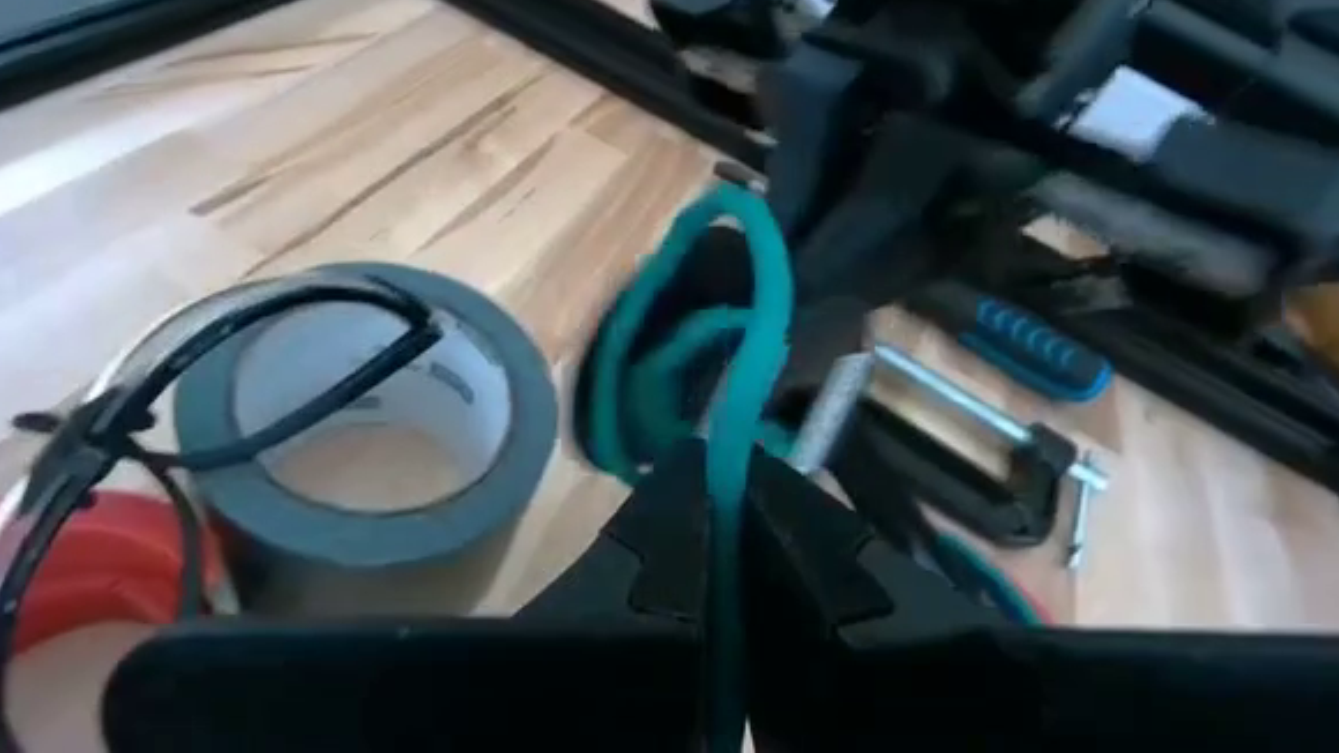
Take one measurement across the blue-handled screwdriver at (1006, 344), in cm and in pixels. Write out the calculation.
Real size ≈ 3.2 cm
Endpoints: (995, 363), (1024, 313)
Apparent size = √((1024 - 995)² + (363 - 313)²) = 58 px
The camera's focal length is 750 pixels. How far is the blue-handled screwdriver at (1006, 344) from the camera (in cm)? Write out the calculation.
Distance = focal length × real size / apparent size = 750 × 3.2 / 58 = 41.4 cm
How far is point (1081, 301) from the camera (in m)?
0.460
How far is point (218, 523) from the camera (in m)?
0.188
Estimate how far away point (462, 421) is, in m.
0.236
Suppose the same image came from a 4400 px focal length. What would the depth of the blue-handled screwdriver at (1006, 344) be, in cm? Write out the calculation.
Distance = focal length × real size / apparent size = 4400 × 3.2 / 58 = 242.8 cm
